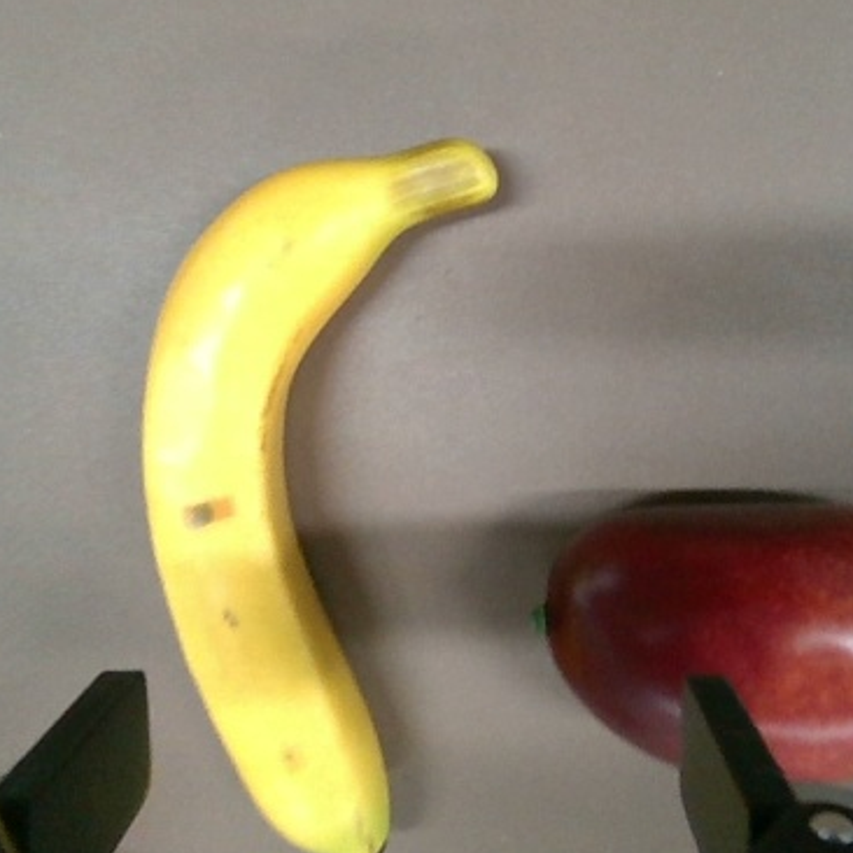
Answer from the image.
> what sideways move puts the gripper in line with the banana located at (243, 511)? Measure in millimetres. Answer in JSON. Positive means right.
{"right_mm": -46}
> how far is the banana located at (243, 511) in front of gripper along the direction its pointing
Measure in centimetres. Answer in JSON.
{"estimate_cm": 6.1}
